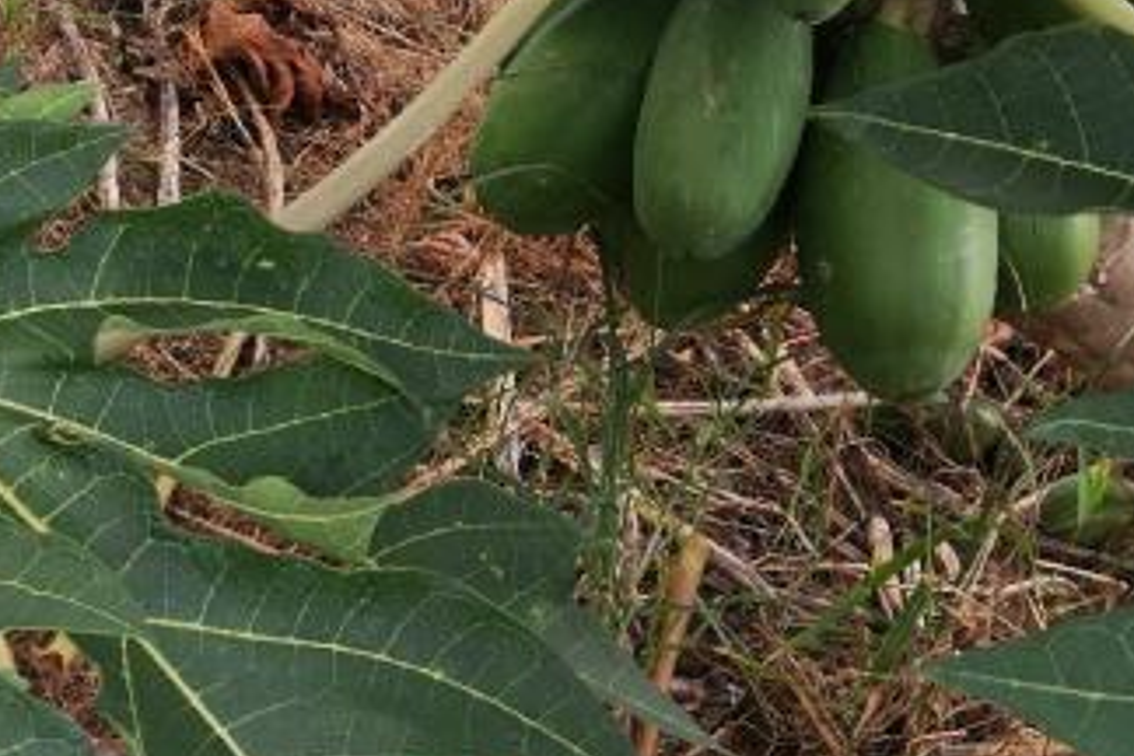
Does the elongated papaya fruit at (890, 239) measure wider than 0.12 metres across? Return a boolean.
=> False
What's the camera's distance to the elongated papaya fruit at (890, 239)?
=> About 1.75 metres
